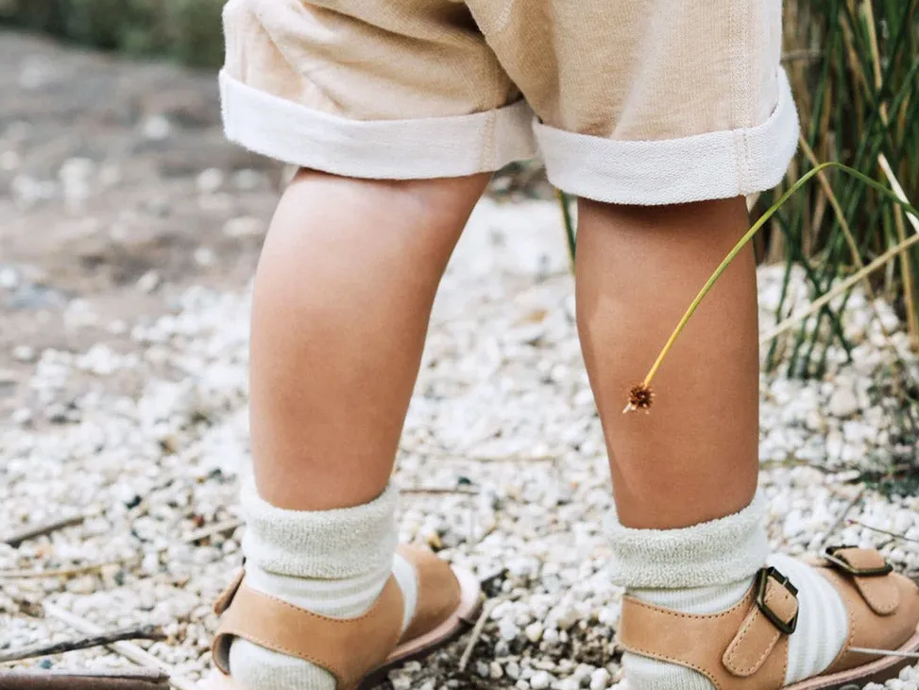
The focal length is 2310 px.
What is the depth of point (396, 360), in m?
0.883
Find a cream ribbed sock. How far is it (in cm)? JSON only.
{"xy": [715, 590], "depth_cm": 89.1}
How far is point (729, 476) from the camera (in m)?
0.879
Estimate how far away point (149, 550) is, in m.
1.103
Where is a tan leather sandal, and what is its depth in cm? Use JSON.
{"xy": [763, 652], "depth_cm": 90.3}
